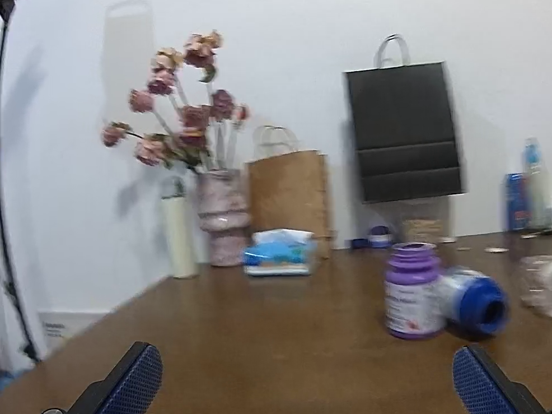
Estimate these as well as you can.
(1) the purple jar @ (412, 301), width
Solution: 0.056 m
(2) For this image, determine the depth of the purple jar @ (412, 301).
Solution: 0.353 m
